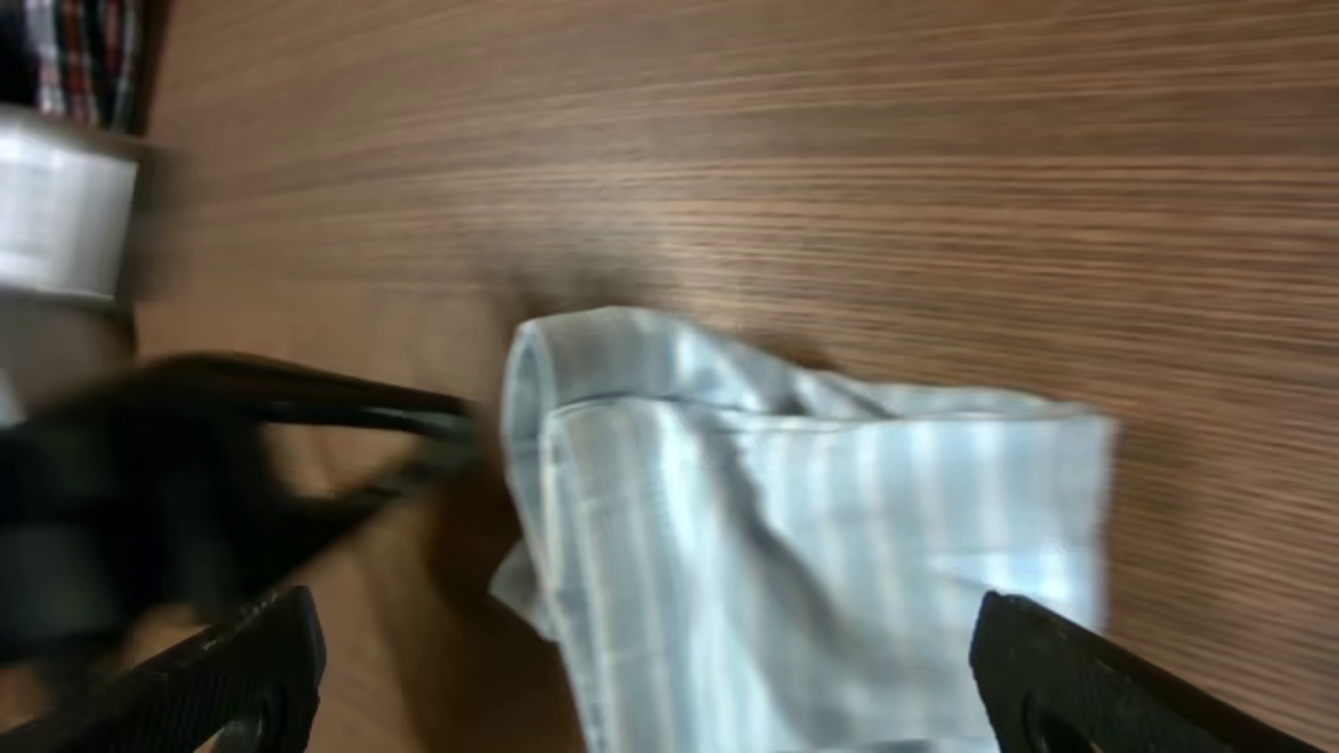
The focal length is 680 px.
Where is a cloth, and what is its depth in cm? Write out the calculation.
Location: (783, 513)
Edge pixels: (524, 525), (1101, 556)
Size in the image = sqrt((1101 - 524)^2 + (556 - 525)^2) = 578 px
Physical size: about 13.0 cm
Distance = focal length * physical size / size in the image = 680 * 13.0 / 578 = 15.3 cm
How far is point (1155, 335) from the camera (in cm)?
14.6
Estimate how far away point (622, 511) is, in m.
0.156
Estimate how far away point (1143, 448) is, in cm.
14.6
